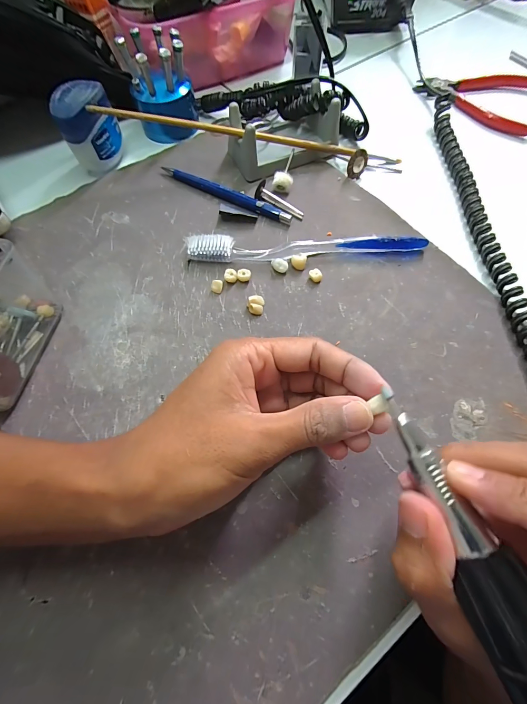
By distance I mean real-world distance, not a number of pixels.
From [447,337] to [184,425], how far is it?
191mm

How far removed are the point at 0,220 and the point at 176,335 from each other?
170mm

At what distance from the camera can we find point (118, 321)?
224mm

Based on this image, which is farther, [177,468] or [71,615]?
[71,615]

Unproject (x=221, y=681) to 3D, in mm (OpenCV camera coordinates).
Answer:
(-20, 156, 144)

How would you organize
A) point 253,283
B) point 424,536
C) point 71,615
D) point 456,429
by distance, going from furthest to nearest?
point 253,283 > point 456,429 > point 71,615 > point 424,536

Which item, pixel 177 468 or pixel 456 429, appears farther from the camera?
pixel 456 429

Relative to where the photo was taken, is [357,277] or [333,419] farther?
[357,277]

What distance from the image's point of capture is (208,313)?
22.5 cm

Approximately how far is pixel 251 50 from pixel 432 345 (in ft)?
1.293

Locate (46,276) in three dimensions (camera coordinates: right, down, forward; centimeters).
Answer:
(-17.3, -6.0, 24.1)

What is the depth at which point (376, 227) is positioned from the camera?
25.6cm

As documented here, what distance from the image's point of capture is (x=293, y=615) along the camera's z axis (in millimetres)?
154

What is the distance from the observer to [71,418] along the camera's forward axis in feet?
0.639

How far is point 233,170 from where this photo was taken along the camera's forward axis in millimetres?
289

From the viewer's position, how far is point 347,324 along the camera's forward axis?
22.0 centimetres

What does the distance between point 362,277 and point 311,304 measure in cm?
4.8

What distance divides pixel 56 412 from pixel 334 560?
19.0 centimetres

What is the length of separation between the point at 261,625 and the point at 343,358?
14.0 centimetres

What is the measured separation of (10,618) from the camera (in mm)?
154

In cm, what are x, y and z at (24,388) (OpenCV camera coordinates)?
(-15.9, 2.4, 20.1)

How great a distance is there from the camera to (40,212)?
27.1 cm

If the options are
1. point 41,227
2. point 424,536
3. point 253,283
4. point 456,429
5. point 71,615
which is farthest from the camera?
point 41,227
